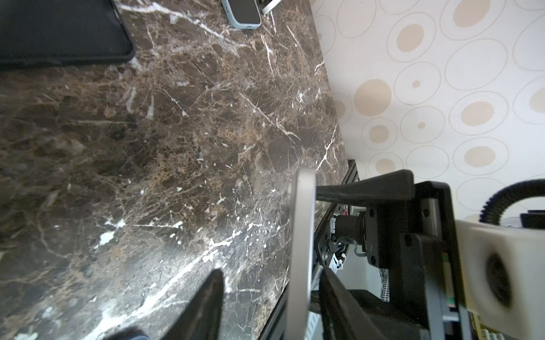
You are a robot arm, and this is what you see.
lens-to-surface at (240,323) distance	24 cm
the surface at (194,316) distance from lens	6 cm
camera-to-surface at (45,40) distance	14 cm
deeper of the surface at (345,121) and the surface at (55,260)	The surface at (345,121)
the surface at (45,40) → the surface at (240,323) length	31 cm
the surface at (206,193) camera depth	22 cm
